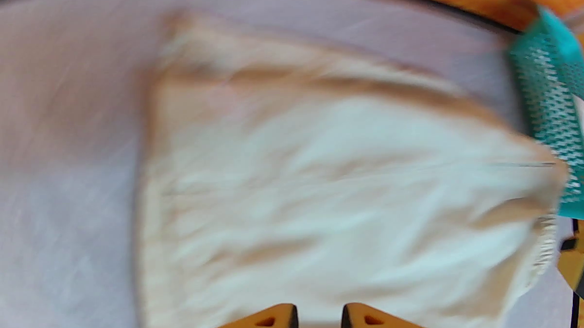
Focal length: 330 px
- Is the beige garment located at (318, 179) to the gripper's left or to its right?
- Right.
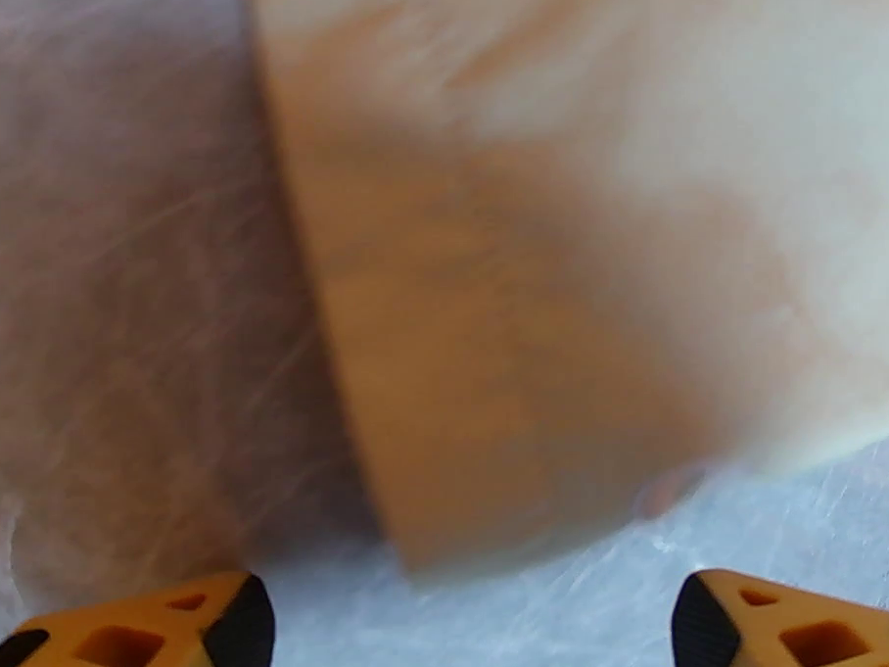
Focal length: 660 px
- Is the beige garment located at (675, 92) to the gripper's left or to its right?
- Right.
